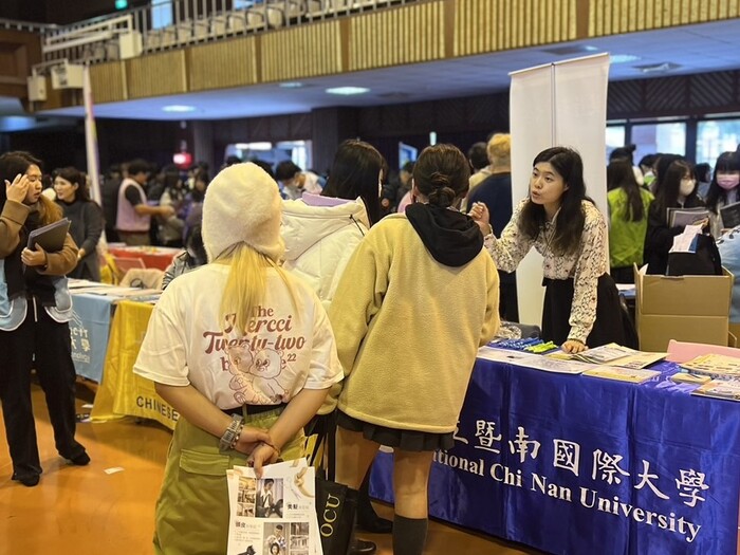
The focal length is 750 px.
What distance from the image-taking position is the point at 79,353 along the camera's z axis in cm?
482

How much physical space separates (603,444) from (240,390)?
1326 millimetres

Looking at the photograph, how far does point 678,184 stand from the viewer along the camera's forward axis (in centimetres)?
462

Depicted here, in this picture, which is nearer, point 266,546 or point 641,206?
point 266,546

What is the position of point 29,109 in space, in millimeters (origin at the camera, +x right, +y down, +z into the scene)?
(-6194, -3054, 13594)

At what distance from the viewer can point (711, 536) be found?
7.30 ft

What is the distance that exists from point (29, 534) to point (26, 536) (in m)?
0.02

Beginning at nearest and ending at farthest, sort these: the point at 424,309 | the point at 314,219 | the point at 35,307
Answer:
the point at 424,309 → the point at 314,219 → the point at 35,307

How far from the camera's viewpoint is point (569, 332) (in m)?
3.05

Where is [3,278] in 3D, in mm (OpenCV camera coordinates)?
(-1626, 5, 3320)

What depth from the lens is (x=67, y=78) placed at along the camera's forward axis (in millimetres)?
12398

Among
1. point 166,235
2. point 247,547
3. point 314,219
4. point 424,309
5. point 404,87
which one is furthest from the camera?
point 404,87

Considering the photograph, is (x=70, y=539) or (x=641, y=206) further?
(x=641, y=206)

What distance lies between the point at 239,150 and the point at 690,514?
14793mm

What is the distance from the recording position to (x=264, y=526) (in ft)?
5.33

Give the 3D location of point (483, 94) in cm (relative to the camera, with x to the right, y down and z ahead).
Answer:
(174, -281, 1148)

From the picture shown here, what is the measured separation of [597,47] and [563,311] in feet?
16.2

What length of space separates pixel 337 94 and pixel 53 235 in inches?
334

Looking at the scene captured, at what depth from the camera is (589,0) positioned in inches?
259

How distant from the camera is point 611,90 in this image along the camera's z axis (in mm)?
10188

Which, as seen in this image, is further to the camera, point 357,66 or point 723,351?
point 357,66

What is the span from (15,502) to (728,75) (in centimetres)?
882

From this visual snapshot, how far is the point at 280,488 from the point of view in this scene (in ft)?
5.41
